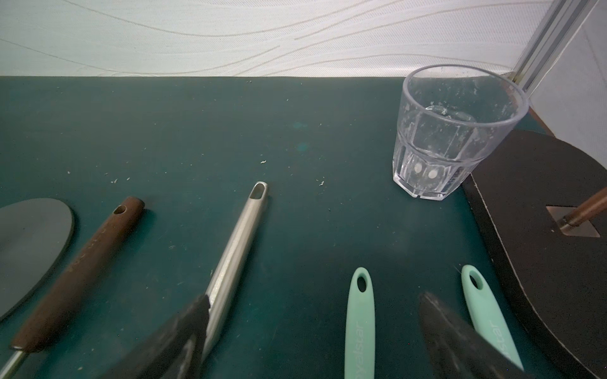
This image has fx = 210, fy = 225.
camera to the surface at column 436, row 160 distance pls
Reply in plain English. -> The surface at column 436, row 160 has a depth from the camera of 18.5 cm.
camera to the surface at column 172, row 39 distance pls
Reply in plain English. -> The surface at column 172, row 39 has a depth from the camera of 40.9 cm.
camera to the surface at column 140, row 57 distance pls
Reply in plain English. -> The surface at column 140, row 57 has a depth from the camera of 44.2 cm.
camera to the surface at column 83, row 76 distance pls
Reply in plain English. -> The surface at column 83, row 76 has a depth from the camera of 44.5 cm.
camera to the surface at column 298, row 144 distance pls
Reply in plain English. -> The surface at column 298, row 144 has a depth from the camera of 28.2 cm.
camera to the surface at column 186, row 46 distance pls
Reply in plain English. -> The surface at column 186, row 46 has a depth from the camera of 41.3 cm.
